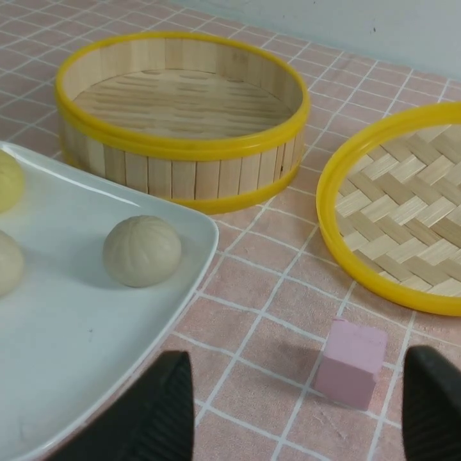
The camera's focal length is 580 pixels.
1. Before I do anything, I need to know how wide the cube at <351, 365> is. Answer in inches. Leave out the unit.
1.3
